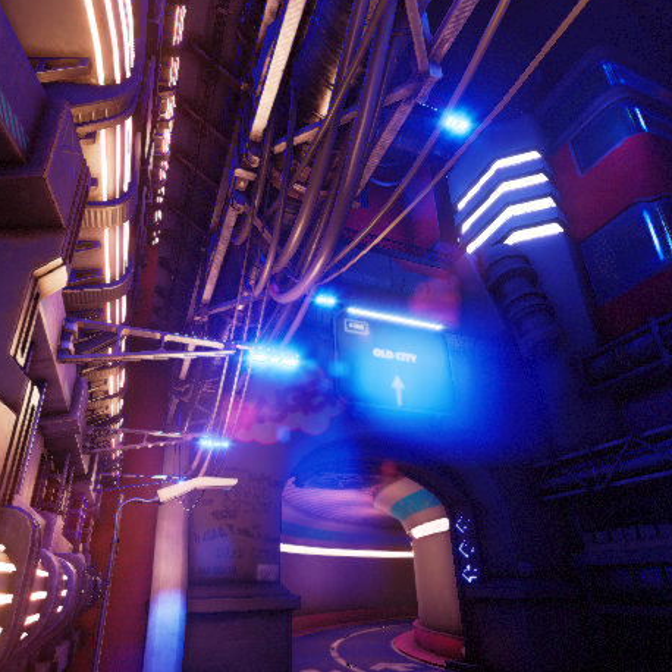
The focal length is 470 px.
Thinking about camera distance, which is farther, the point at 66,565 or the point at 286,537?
the point at 286,537

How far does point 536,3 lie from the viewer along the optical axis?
59.4 meters

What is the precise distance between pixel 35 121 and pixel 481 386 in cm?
2901

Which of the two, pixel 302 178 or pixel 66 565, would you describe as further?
pixel 302 178

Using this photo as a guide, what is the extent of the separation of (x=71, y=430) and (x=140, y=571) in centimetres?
1512

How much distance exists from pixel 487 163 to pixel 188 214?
33960 mm

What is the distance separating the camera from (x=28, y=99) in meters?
3.24

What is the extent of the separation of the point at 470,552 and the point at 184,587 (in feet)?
62.2

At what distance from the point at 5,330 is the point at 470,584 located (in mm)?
30472

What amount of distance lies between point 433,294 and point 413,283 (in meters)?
1.80

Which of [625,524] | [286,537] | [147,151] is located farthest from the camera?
[286,537]

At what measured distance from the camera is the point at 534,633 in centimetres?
2293

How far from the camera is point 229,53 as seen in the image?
10835 mm

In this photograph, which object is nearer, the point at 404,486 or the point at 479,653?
the point at 479,653

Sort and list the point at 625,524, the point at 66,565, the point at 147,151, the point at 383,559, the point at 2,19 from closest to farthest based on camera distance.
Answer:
the point at 2,19
the point at 66,565
the point at 147,151
the point at 625,524
the point at 383,559

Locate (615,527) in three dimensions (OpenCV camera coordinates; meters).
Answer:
(14.54, 10.04, 24.25)

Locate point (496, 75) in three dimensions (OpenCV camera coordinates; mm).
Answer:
(23331, -37665, 71960)

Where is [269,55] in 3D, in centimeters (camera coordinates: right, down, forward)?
(-100, -414, 724)

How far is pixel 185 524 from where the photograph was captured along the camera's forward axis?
1770cm

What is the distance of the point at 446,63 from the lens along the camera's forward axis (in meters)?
70.0

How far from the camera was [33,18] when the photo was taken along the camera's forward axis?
386 cm

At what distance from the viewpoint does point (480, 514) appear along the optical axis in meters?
27.9

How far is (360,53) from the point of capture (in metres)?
5.21
